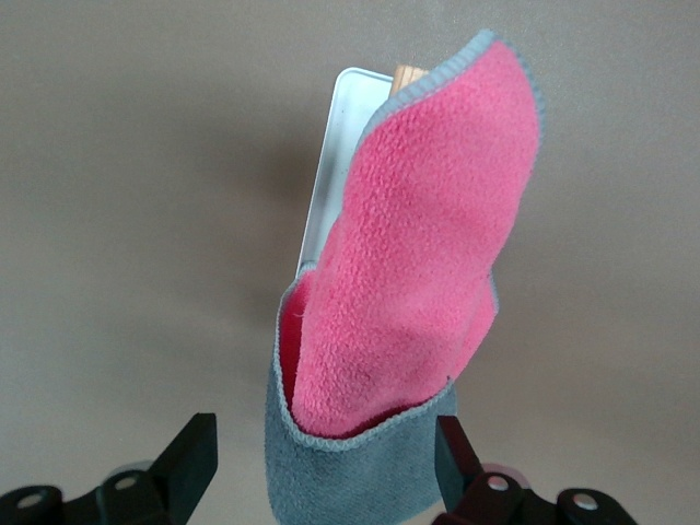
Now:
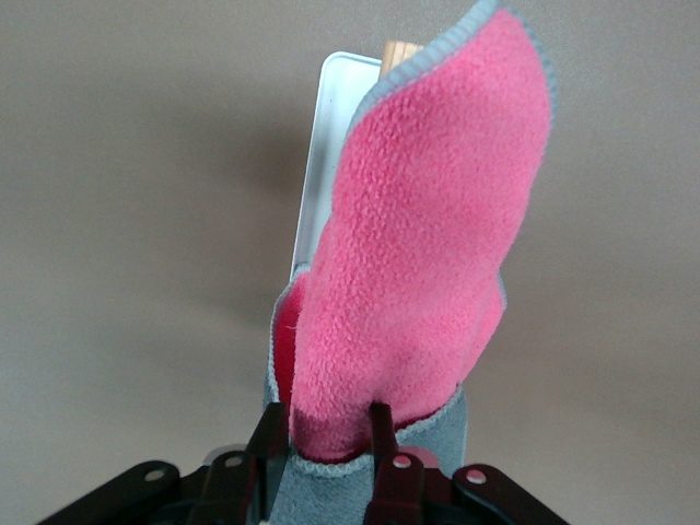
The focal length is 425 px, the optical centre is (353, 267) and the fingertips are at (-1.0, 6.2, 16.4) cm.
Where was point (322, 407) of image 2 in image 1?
[325, 386]
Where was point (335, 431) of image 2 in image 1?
[335, 409]
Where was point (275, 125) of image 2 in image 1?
[288, 132]
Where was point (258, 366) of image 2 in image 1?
[259, 360]
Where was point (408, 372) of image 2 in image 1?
[406, 360]
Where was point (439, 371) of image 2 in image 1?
[431, 361]
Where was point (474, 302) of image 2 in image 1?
[466, 299]
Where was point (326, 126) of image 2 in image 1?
[337, 135]
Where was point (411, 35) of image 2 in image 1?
[420, 55]
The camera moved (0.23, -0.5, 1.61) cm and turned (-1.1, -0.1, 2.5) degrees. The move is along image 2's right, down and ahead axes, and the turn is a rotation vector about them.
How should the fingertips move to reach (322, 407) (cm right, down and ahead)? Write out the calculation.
Match in image 1: (325, 386)
Lens distortion: small
Without the rotation = (325, 386) rotated by (1.1, 0.1, -2.5) degrees = (331, 378)
Shift in y = 378 − 407 = -29 px
Pixels from centre = 378 − 267 = 111 px
Depth = (focal length × move down − pixels from centre × move ahead) ÷ shift = (425 × (-0.5) − 111 × 1.61) ÷ (-29) = (-212.5 − 178.71) ÷ (-29) = -391.21 ÷ (-29) = 13.5 cm
Right of the camera = (x − centre x) × depth ÷ focal length = (322 − 353) × 13.5 ÷ 425 = -1.0 cm
Down from the camera = (y − centre y) × depth ÷ focal length = (407 − 267) × 13.5 ÷ 425 = 4.4 cm
Offset = (right, down, depth) − fingertips = (-1.0, 4.4, 13.5) − (-1.0, 6.2, 16.4) = (0.0, -1.8, -2.9) cm
Would closing now pinch that exact spot? no
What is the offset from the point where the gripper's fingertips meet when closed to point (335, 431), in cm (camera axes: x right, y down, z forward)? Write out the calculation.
Match in image 1: (335, 409)
Lens distortion: small
Without the rotation = (335, 409) rotated by (1.1, 0.1, -2.5) degrees = (342, 401)
Shift in y = 401 − 431 = -30 px
Pixels from centre = 401 − 267 = 134 px
Depth = (focal length × move down − pixels from centre × move ahead) ÷ shift = (425 × (-0.5) − 134 × 1.61) ÷ (-30) = (-212.5 − 215.74) ÷ (-30) = -428.24 ÷ (-30) = 14.3 cm
Right of the camera = (x − centre x) × depth ÷ focal length = (335 − 353) × 14.3 ÷ 425 = -0.6 cm
Down from the camera = (y − centre y) × depth ÷ focal length = (431 − 267) × 14.3 ÷ 425 = 5.5 cm
Offset = (right, down, depth) − fingertips = (-0.6, 5.5, 14.3) − (-1.0, 6.2, 16.4) = (0.4, -0.7, -2.1) cm
Would closing now pinch that exact spot? yes
